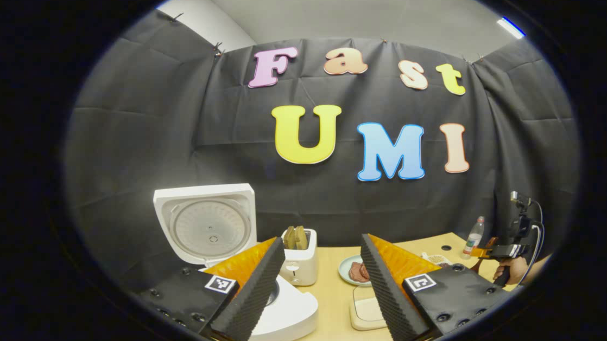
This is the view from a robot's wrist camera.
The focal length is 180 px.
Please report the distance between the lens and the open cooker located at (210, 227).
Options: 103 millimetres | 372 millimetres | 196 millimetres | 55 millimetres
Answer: 372 millimetres
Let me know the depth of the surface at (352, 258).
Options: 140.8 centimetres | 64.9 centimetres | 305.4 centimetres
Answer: 64.9 centimetres
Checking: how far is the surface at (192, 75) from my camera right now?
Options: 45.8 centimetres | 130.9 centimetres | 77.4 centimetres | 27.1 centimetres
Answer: 77.4 centimetres
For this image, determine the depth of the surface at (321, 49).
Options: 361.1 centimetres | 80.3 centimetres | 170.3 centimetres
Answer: 80.3 centimetres
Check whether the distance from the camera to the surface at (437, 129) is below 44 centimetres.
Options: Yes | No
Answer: No
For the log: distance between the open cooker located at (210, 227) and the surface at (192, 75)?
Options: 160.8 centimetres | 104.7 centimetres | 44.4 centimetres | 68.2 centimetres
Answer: 104.7 centimetres
